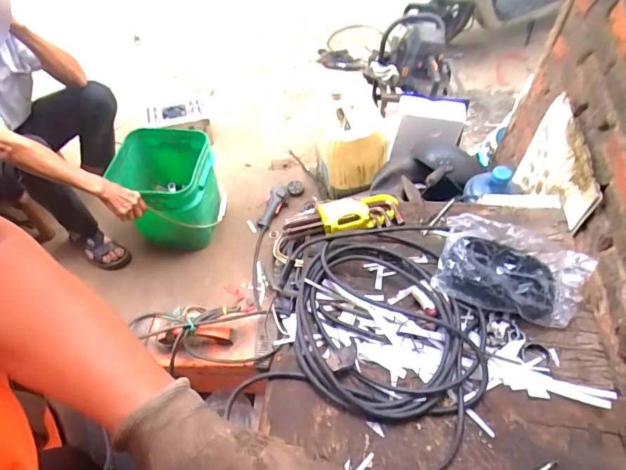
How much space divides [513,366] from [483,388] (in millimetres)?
47

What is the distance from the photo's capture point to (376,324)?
540mm

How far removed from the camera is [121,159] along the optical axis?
1.563 metres

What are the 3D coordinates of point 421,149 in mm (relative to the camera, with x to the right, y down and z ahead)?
(363, -286, 1443)

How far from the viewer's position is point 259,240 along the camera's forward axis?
1.618 meters

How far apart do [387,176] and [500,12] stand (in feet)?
4.094

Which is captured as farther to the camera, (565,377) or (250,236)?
(250,236)

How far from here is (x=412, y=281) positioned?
560 mm

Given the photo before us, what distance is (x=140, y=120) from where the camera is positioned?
2.319m

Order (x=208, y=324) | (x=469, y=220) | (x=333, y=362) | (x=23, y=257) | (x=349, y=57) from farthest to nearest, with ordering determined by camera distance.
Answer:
(x=349, y=57), (x=208, y=324), (x=469, y=220), (x=333, y=362), (x=23, y=257)

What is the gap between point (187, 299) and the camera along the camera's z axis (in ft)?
4.917

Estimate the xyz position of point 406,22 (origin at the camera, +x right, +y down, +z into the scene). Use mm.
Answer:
(340, -773, 1573)

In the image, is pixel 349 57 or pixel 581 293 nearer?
pixel 581 293

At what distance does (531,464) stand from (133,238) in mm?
1599

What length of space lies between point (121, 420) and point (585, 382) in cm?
49.4

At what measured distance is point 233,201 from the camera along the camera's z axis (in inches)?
69.41

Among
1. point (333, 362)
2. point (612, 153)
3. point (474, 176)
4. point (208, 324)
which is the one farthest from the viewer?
point (474, 176)

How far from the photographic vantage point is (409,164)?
1.450 m

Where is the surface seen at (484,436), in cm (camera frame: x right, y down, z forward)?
(18.4, 21.6, 45.8)

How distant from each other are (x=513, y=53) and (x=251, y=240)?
73.19 inches

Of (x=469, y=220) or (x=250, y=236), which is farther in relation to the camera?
(x=250, y=236)

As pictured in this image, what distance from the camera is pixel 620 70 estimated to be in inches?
35.82

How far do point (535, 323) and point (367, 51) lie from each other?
82.39 inches
